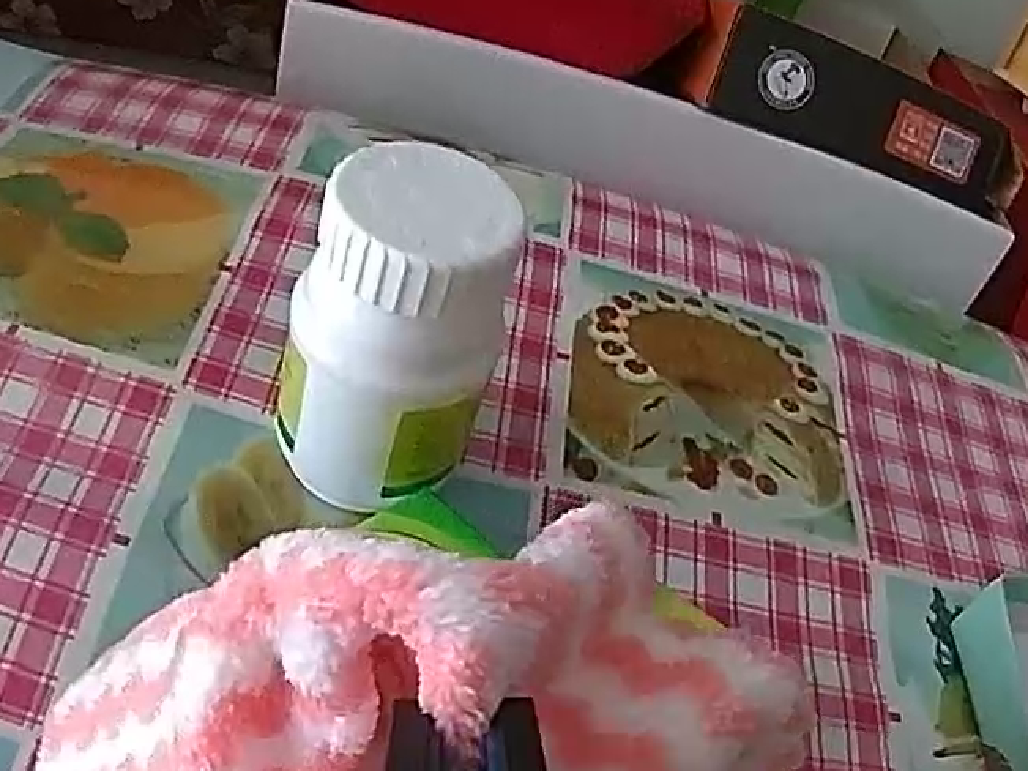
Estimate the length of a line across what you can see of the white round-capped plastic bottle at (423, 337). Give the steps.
True span ≈ 5.6 cm
Edge pixels: (290, 304), (500, 357)
Span in the image = sqrt((500 - 290)^2 + (357 - 304)^2) = 217 px
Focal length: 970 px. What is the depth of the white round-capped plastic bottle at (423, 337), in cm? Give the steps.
Depth = focal length * true span / span in the image = 970 * 5.6 / 217 = 25.0 cm
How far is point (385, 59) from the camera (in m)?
0.45
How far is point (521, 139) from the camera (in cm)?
46.3
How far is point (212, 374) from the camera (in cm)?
31.1
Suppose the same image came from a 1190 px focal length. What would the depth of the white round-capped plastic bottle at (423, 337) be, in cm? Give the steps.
Depth = focal length * true span / span in the image = 1190 * 5.6 / 217 = 30.7 cm
